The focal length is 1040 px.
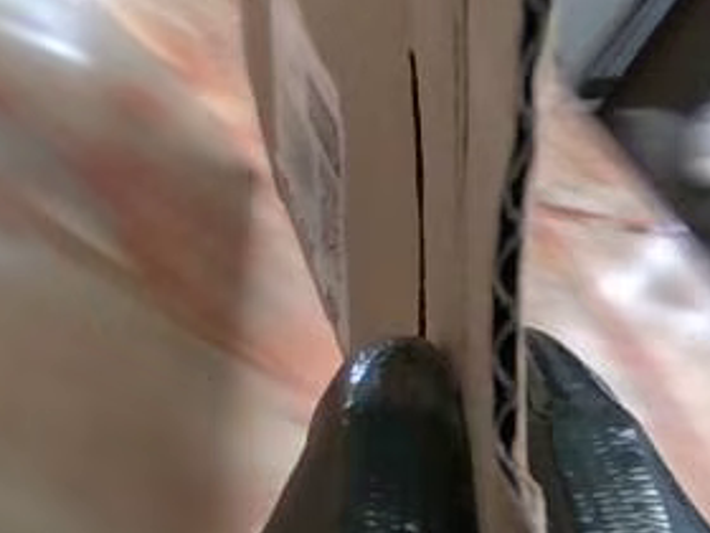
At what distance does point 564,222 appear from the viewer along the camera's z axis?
48.1 cm

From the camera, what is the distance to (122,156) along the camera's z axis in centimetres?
29.8

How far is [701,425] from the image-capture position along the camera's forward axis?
1.248 feet

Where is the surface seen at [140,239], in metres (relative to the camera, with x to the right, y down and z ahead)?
(-0.056, -0.007, 0.269)

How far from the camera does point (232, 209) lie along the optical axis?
0.308 meters

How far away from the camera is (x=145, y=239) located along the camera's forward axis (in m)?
0.270

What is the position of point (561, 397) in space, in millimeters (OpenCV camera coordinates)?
(15, 10, 75)

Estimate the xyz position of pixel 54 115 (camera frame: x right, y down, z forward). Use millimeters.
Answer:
(-86, -43, 295)

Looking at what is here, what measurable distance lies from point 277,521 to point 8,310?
0.538 feet

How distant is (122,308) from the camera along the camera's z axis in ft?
0.791

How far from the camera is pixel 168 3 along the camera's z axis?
0.421 meters

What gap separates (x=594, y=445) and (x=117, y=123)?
265 millimetres

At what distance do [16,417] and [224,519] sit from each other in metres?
0.045

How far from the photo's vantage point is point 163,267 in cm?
26.4

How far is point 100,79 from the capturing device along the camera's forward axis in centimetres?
33.1

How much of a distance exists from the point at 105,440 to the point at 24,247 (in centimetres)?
6.0

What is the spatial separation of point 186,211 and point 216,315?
0.150 ft

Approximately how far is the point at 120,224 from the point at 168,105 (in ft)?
0.282
